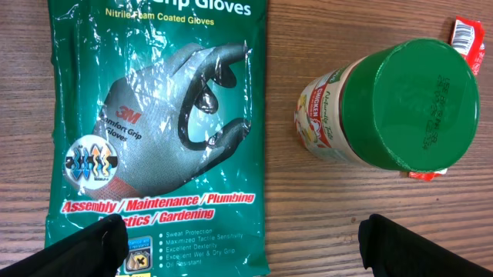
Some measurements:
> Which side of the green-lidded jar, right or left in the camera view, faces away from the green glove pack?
right
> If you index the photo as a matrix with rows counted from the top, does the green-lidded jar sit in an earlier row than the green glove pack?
no
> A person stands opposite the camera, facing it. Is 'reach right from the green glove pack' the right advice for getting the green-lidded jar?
no
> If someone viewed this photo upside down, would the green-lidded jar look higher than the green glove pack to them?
yes
